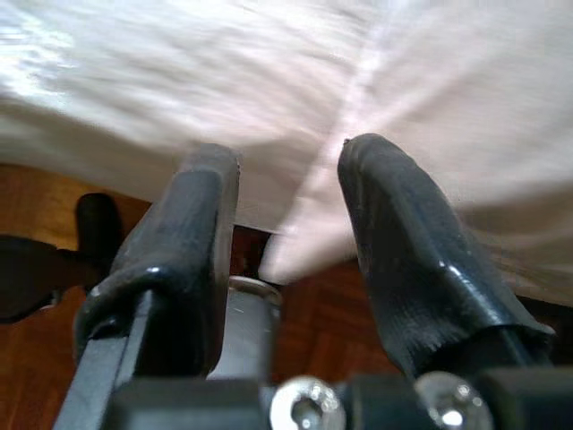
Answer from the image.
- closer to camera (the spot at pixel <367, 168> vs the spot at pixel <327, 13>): The spot at pixel <367, 168>
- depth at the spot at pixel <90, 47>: 0.246 meters
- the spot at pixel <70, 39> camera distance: 0.247 meters
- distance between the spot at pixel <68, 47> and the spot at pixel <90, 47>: 0.016 meters
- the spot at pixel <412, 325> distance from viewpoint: 0.064 meters
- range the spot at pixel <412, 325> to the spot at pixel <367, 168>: 0.033 meters
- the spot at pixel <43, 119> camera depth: 0.263 meters
